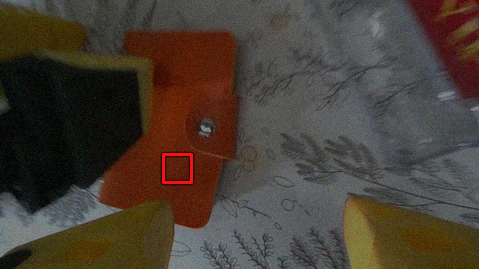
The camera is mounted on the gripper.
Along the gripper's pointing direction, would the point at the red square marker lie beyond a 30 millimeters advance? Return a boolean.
True
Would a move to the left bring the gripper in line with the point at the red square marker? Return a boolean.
True
